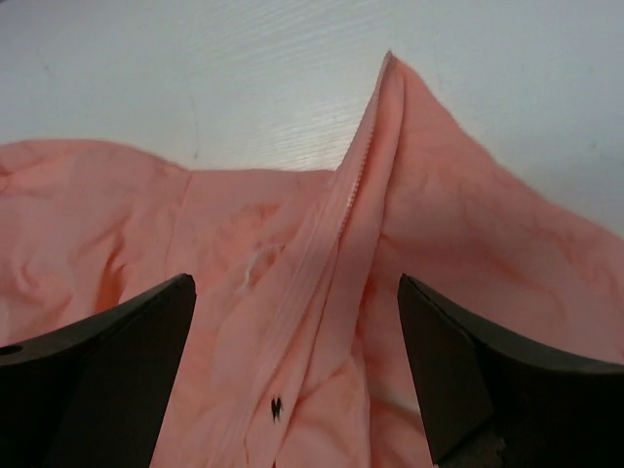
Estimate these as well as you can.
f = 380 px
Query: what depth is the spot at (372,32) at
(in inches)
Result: Depth: 10.5 inches.
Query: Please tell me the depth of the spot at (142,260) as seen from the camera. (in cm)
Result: 31.0 centimetres or so.
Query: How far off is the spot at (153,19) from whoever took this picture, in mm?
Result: The camera is 305 millimetres from the spot at (153,19).
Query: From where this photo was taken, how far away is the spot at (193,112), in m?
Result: Approximately 0.310 metres.
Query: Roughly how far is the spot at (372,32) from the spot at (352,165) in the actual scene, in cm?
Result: roughly 9.8 centimetres
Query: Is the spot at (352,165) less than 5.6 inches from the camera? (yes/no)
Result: No.
